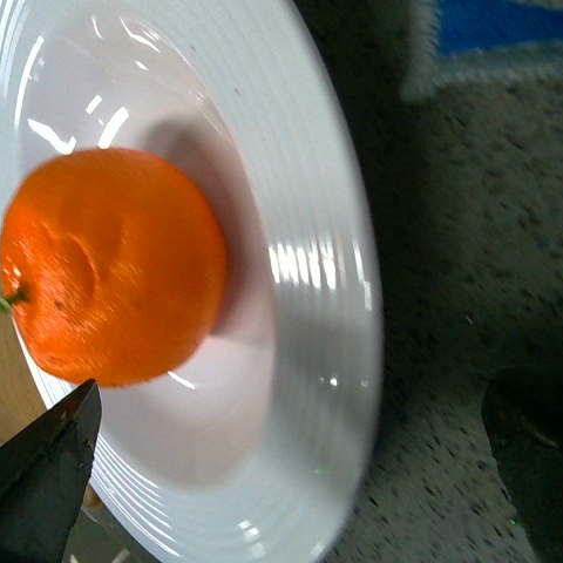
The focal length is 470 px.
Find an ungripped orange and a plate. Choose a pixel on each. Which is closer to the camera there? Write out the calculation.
Ungripped orange: at (114, 257), depth ≈ 11.7 cm
Plate: at (199, 448), depth ≈ 16.3 cm
Compare the depths: 11.7 < 16.3
Answer: ungripped orange
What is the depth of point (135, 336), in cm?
12.1
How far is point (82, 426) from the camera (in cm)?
9.0
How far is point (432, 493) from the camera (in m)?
0.120
